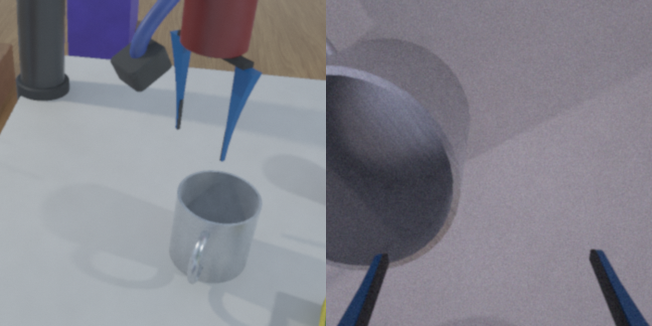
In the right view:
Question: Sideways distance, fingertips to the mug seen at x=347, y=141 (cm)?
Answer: Estimate: 8.6 centimetres left.

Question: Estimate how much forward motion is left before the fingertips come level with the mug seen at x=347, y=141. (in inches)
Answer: Roughly 4.4 inches ahead of the tips.

